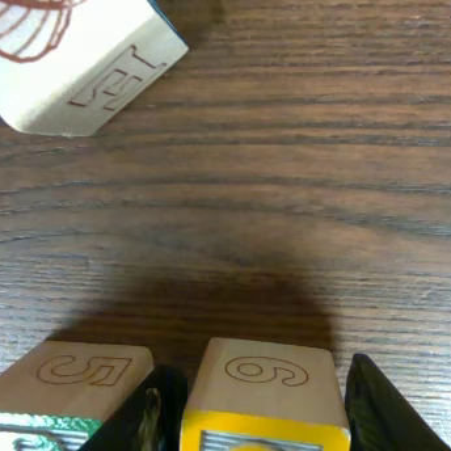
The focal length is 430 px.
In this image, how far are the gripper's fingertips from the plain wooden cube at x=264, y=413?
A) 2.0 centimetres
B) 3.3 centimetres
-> A
